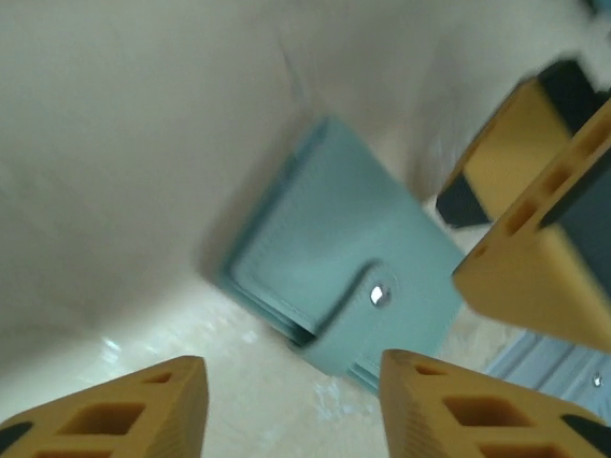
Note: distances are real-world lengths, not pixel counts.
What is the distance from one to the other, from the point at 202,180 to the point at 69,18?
63mm

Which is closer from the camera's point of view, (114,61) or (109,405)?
(109,405)

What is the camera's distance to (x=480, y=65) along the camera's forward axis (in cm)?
22.8

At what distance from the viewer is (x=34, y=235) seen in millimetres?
121

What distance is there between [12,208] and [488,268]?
12.8cm

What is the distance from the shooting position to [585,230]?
0.075 metres

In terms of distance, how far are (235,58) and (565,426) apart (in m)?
0.142

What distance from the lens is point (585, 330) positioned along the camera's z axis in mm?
82

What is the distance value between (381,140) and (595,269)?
12.7cm

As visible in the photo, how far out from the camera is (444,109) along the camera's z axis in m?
0.214

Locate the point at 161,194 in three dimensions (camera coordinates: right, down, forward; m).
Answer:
(-0.049, -0.012, 0.140)

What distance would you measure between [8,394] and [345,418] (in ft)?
0.431

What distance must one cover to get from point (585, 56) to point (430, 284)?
0.215 m

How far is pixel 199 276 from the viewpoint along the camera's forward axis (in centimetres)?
14.9

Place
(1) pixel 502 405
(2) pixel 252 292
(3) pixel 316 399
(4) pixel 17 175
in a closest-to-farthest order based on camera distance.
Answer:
(1) pixel 502 405
(4) pixel 17 175
(2) pixel 252 292
(3) pixel 316 399

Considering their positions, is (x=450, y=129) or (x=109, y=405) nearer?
(x=109, y=405)

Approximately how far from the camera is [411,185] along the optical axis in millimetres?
204

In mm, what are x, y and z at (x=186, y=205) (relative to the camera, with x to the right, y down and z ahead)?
(-41, -8, 145)

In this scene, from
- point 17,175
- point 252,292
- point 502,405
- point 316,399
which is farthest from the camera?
point 316,399

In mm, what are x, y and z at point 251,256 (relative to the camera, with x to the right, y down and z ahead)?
(-19, 9, 145)

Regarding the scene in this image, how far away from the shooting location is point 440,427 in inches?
2.47

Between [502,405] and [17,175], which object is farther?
[17,175]

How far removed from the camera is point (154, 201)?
139mm
